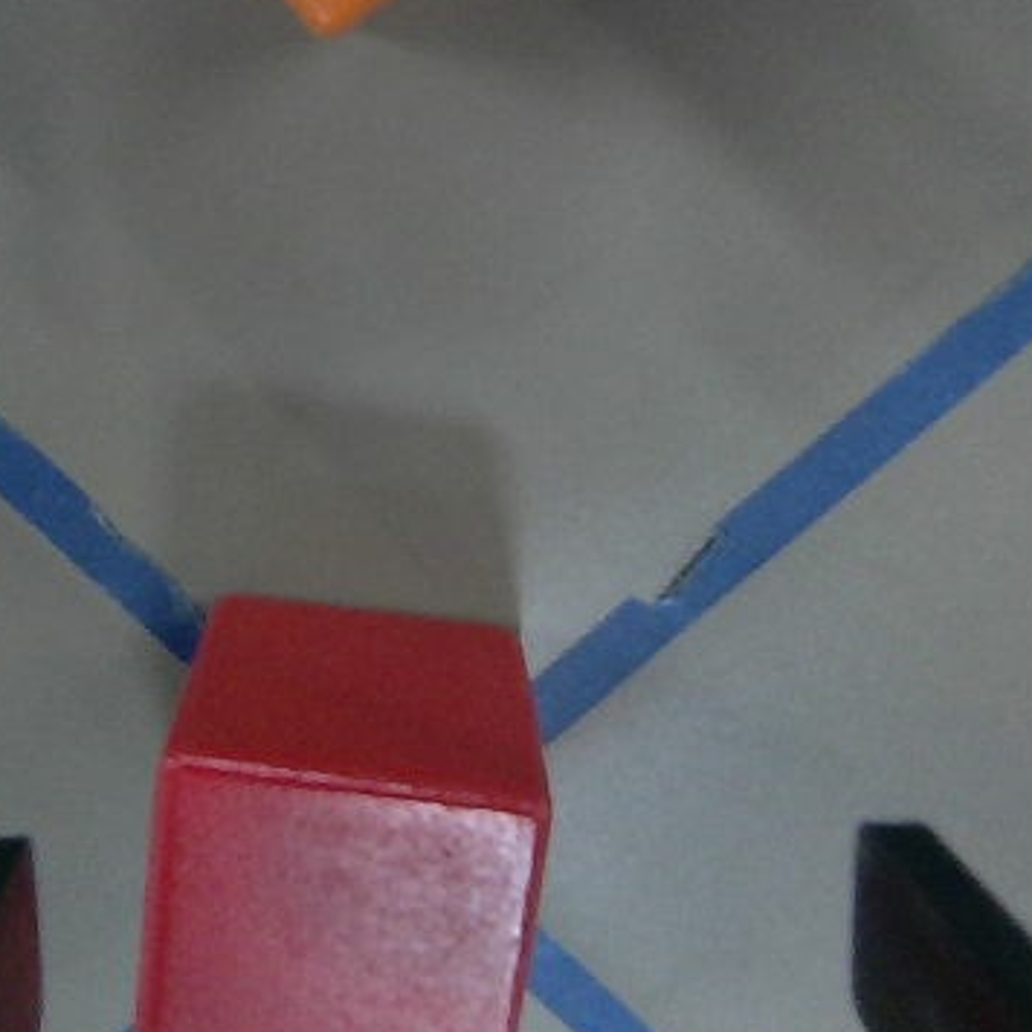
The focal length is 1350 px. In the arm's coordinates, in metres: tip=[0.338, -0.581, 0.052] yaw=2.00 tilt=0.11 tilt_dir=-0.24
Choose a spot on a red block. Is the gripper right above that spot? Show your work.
Red block: at (352, 792)
Spot straight below the gripper: (435, 840)
Error right in the picture ~ -0.010 m
Error up in the picture ~ 0.007 m
Picture right, in the arm's axes = (cos(yaw), sin(yaw)) = (cos(2.00), sin(2.00)) = (-0.416, 0.909)
Picture up, in the arm's axes = (-sin(yaw), cos(yaw)) = (-0.909, -0.416)
Move = error right * picture right + error up * picture up = -0.010 * (-0.416, 0.909) + 0.007 * (-0.909, -0.416) = (-0.002, -0.012) m
Goal = tip + move = (0.338, -0.581) + (-0.002, -0.012) = (0.336, -0.593) m
Length of the move = sqrt((-0.002)**2 + (-0.012)**2) = 0.012 m
Lined up (within 0.02 m)? 0.012 < 0.02, so yes
